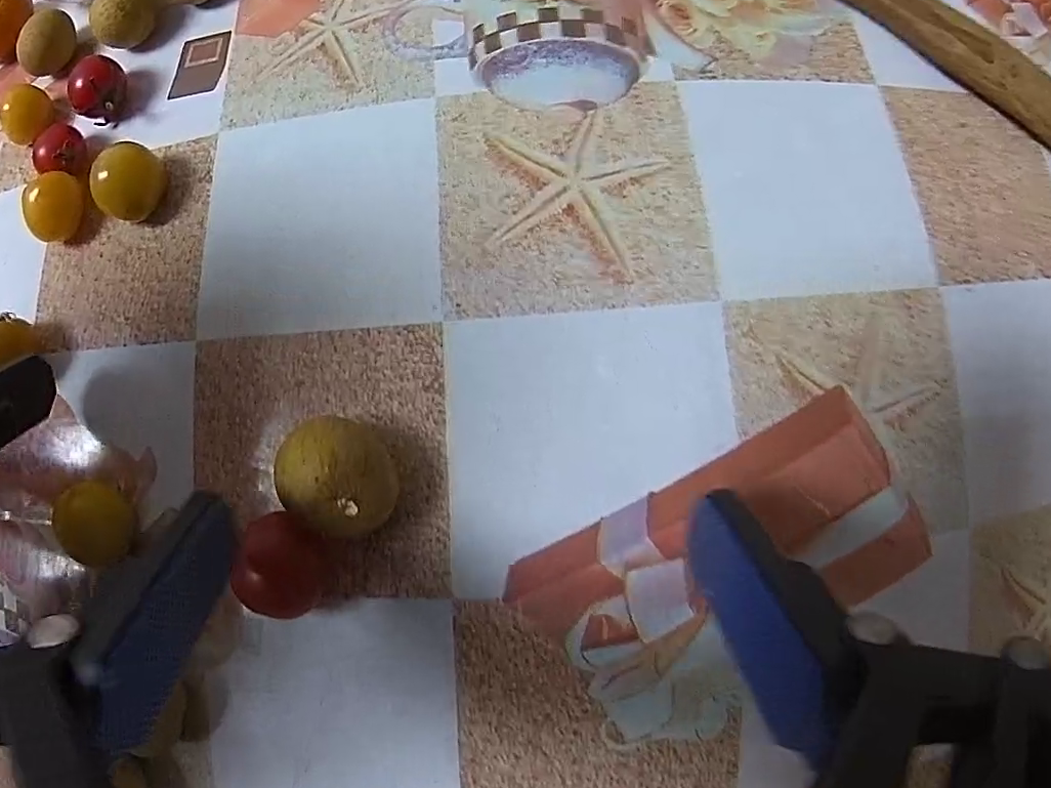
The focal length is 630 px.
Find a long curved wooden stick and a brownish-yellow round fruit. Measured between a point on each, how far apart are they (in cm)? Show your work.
Long curved wooden stick: pixel (950, 39), depth ≈ 13.7 cm
Brownish-yellow round fruit: pixel (335, 469), depth ≈ 12.0 cm
Difference across the image ≈ 21.4 cm
Depth difference = 13.7 − 12.0 = 1.7 cm
Distance = √(difference across the image² + depth difference²) = √(21.4² + 1.7²) = 21.5 cm
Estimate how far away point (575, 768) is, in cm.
11.8
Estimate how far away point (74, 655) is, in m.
0.063
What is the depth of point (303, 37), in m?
0.177
